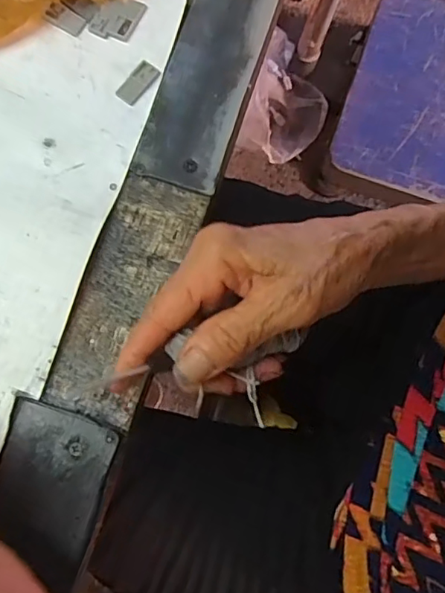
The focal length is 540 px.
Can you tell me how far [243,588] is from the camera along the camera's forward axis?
332mm

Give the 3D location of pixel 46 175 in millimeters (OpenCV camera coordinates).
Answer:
(-106, -73, 312)

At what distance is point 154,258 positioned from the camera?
308mm

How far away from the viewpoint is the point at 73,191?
0.309 metres

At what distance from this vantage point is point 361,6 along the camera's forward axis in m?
1.221

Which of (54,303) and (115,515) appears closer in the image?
(54,303)

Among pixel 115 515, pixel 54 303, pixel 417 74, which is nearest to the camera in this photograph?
pixel 54 303

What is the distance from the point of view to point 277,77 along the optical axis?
1.041 meters

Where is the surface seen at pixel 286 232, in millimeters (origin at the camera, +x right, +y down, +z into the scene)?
(27, -29, 247)

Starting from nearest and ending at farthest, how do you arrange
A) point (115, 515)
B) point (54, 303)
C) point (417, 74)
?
point (54, 303) < point (115, 515) < point (417, 74)

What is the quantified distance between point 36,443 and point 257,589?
161 mm

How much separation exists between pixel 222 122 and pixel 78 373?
168 millimetres

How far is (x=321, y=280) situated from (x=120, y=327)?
118mm

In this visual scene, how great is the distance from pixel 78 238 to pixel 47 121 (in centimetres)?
8.5

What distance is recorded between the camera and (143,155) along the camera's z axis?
0.318 m

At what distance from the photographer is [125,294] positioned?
0.987ft

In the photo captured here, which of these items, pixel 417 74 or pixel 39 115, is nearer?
pixel 39 115

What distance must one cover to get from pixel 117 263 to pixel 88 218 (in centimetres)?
3.1

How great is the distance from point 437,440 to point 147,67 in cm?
26.5

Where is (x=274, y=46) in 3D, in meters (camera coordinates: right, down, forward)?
(0.102, -0.506, 1.098)

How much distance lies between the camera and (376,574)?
1.024ft

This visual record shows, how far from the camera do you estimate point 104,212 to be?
0.307m
